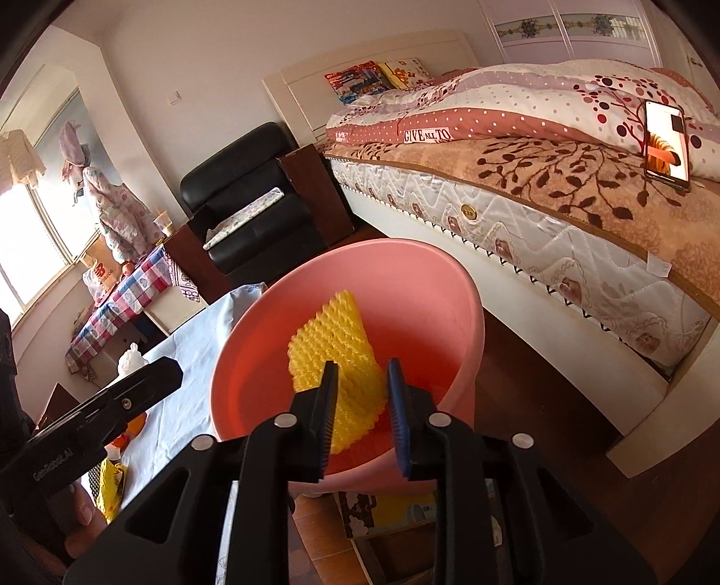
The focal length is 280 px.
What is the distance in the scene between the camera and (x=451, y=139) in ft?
1.62

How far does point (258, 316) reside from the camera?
0.27 metres

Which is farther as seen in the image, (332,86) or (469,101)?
(332,86)

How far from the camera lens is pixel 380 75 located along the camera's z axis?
1.47 metres

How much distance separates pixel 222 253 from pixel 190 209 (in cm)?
66.5

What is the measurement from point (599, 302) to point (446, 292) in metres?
0.28

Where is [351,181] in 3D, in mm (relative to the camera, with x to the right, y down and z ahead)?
(-42, -491, 1107)

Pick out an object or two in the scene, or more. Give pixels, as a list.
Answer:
- yellow foam net [335,342]

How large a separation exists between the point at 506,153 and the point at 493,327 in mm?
426

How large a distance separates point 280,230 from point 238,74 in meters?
1.33

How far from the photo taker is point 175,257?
46.74 inches

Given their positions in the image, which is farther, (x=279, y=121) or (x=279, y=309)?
(x=279, y=121)

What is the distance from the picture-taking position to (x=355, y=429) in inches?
4.64

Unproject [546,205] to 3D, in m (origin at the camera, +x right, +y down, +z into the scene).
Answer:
(0.245, -0.121, 0.294)

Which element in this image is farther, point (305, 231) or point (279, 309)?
point (305, 231)

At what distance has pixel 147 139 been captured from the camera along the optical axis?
1.30m

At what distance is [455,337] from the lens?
0.26m

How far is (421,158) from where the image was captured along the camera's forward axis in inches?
21.58
